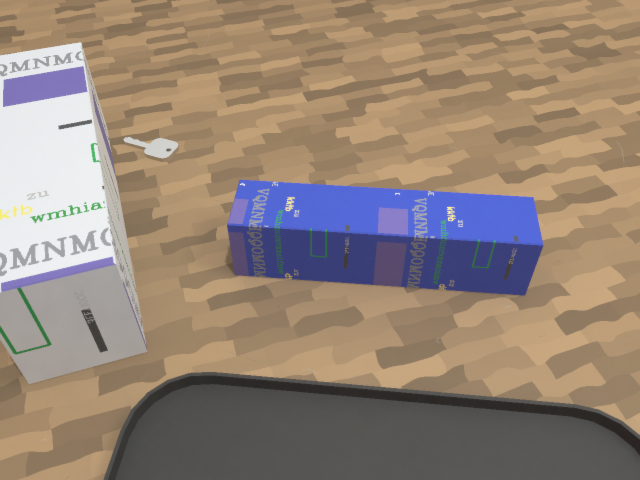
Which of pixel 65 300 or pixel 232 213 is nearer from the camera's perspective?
pixel 65 300

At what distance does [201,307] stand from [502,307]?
0.586 feet

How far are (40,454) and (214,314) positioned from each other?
0.12 meters

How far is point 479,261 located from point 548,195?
11.4cm

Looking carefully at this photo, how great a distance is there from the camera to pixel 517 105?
51.8 centimetres

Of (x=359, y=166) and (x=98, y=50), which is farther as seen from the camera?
(x=98, y=50)

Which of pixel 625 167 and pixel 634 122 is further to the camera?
pixel 634 122

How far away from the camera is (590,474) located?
301 mm

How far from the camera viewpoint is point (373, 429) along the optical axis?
31.8 cm

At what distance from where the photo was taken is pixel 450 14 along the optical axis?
62.6cm

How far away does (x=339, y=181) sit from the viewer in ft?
1.49

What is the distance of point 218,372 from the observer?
331mm

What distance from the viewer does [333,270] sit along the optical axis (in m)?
0.38

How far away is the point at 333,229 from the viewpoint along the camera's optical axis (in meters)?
0.36

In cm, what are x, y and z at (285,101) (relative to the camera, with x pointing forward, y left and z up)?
(52.3, 2.9, 11.5)

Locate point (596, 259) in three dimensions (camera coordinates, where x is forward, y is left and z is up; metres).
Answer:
(0.400, -0.175, -0.012)

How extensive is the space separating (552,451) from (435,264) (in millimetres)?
116
